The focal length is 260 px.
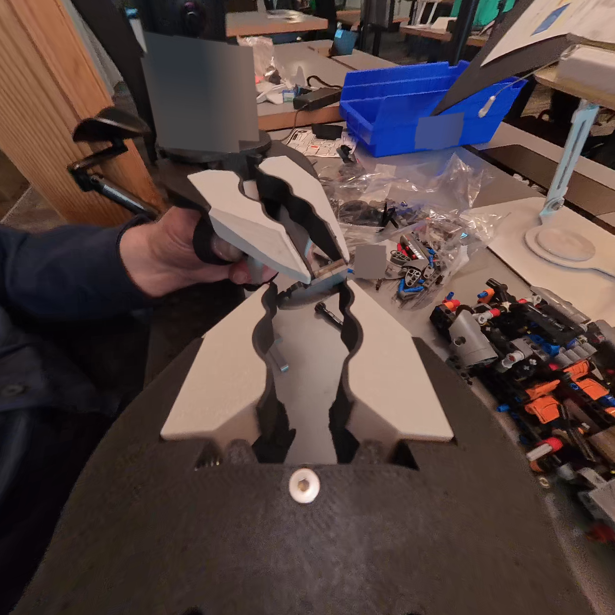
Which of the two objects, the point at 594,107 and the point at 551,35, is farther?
the point at 551,35

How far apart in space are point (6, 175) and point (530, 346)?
3.145m

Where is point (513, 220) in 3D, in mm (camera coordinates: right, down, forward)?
(300, -126, 375)

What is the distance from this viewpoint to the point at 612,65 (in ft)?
0.720

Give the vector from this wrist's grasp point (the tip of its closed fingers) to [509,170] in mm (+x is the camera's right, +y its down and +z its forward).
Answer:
(381, -244, 335)

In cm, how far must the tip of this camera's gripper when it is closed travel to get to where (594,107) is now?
37.7

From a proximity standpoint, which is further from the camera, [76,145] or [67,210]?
[67,210]

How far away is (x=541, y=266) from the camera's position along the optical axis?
0.317m

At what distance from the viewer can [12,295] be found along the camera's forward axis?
10.10 inches

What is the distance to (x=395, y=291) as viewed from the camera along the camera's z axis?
0.306 metres

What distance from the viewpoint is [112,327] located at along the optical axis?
35.0 centimetres

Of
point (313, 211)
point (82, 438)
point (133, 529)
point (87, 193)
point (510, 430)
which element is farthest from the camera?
point (87, 193)

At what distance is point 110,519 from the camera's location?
48 mm

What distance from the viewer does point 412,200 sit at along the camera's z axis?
37.8 cm

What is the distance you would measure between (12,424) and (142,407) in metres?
0.229

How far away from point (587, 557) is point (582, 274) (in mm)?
285

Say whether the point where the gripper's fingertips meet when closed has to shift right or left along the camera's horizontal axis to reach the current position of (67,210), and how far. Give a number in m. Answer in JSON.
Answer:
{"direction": "left", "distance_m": 0.529}

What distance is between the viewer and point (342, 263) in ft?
0.396

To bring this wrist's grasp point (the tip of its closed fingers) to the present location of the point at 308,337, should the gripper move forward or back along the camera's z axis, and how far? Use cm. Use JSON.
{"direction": "forward", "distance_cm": 11.8}

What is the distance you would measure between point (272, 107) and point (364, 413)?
81.1cm

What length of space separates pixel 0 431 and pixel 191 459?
9.70 inches

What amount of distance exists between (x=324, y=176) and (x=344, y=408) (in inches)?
17.53

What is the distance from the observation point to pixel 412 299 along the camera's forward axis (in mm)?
296

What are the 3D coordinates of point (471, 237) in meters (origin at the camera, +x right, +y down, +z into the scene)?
(0.200, -0.086, 0.315)

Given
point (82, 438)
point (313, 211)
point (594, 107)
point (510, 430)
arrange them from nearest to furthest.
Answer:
point (313, 211) → point (510, 430) → point (82, 438) → point (594, 107)

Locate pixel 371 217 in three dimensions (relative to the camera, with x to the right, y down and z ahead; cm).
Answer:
(8.3, -11.8, 33.7)

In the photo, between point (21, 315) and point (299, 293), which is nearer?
point (299, 293)
